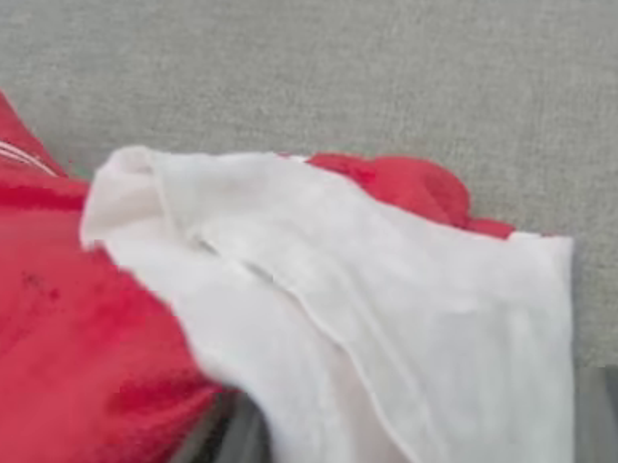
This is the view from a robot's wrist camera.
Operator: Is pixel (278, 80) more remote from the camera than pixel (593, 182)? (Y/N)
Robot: Y
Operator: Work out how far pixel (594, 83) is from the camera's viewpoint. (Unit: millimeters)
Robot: 265 mm
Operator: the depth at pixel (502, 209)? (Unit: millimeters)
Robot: 229 mm
